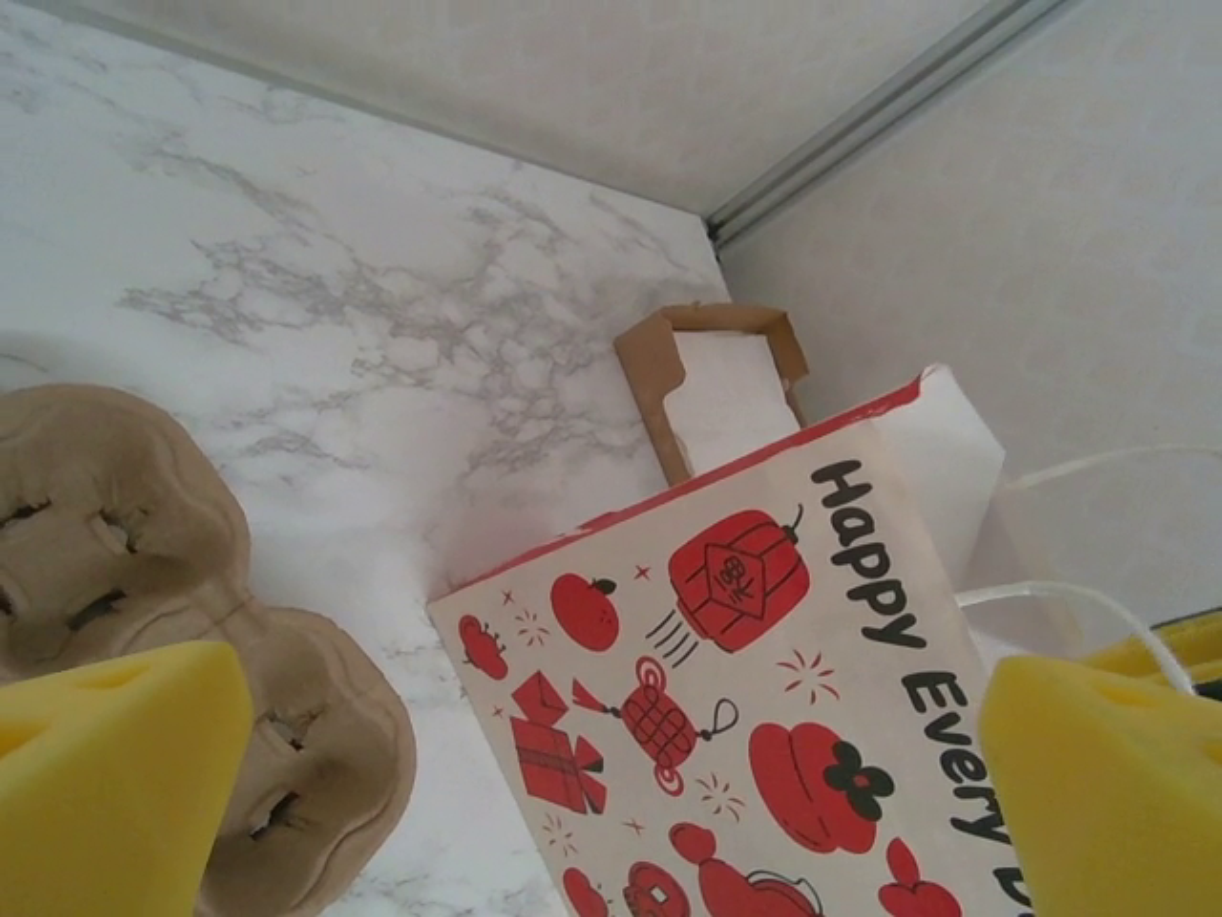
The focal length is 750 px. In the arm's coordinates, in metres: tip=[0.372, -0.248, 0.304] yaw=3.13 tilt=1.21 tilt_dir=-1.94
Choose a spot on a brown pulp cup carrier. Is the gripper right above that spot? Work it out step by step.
Brown pulp cup carrier: at (125, 535)
Where the gripper would land: (98, 830)
Offset right in the picture ≈ -0.030 m (as if seen from straight overhead; perspective puts the point's pixel right of the landing spot)
Offset up in the picture ≈ 0.107 m
Picture right, in the arm's axes = (cos(yaw), sin(yaw)) = (cos(3.13), sin(3.13)) = (-1.000, 0.012)
Picture up, in the arm's axes = (-sin(yaw), cos(yaw)) = (-0.012, -1.000)
Move = offset right · picture right + offset up · picture up = -0.030 · (-1.000, 0.012) + 0.107 · (-0.012, -1.000) = (0.029, -0.107) m
Target = tip + move = (0.372, -0.248) + (0.029, -0.107) = (0.401, -0.355) m
Length of the move = √(0.029² + (-0.107)²) = 0.111 m
Lined up (within 0.02 m)? 0.111 ≥ 0.02, so no
